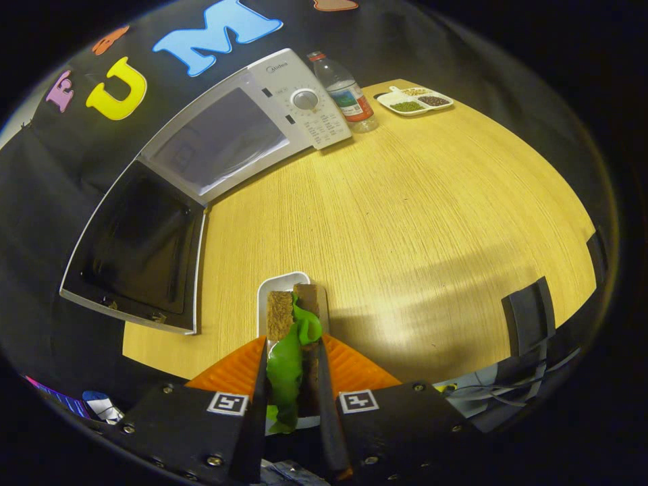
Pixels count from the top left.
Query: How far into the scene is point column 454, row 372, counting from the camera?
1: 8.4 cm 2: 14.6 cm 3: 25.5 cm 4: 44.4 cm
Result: 2
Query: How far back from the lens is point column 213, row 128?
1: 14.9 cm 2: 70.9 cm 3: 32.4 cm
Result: 3
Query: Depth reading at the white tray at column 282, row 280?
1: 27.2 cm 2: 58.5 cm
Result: 1
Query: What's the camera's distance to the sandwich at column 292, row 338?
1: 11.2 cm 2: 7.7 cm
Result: 1
